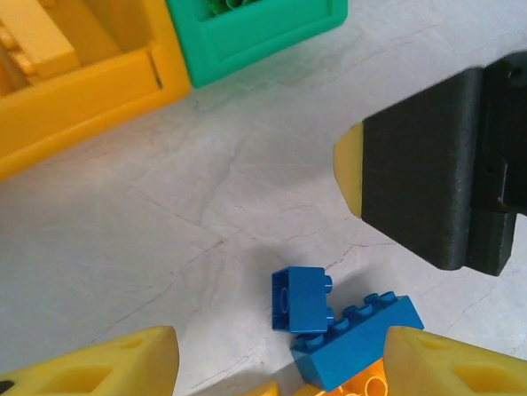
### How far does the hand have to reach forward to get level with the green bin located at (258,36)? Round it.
The green bin located at (258,36) is 6 inches ahead.

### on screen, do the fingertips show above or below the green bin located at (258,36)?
The fingertips appear below the green bin located at (258,36) in the photo.

